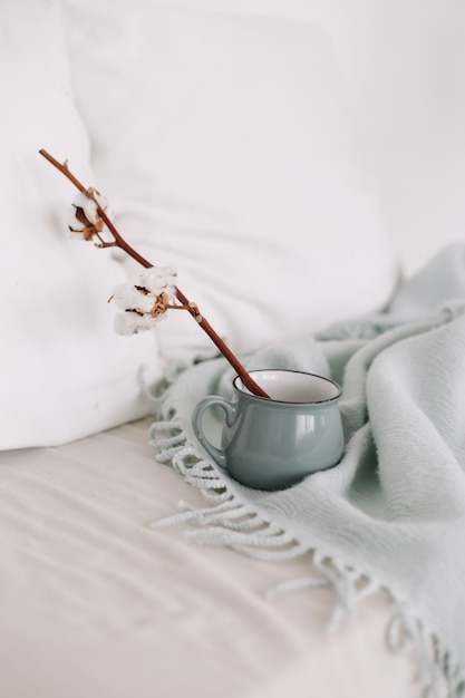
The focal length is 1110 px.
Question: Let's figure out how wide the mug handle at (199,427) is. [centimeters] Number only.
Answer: 3.3

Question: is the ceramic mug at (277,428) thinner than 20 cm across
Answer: Yes

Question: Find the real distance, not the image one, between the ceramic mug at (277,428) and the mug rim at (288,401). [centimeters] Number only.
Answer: 3.3

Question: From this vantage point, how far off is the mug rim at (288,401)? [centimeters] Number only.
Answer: 88.7

